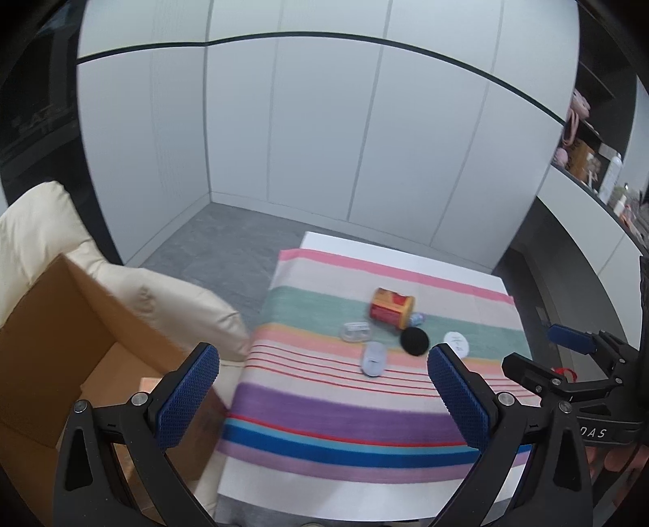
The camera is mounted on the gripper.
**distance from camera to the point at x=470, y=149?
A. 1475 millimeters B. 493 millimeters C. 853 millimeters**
C

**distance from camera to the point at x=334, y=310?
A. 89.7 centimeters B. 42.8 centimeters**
B

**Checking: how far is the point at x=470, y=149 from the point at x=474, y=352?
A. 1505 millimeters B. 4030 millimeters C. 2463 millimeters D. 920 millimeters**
D

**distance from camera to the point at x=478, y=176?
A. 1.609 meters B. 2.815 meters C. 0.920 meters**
C

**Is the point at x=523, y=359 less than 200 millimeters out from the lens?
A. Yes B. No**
A

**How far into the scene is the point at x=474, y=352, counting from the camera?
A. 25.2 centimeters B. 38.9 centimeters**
B

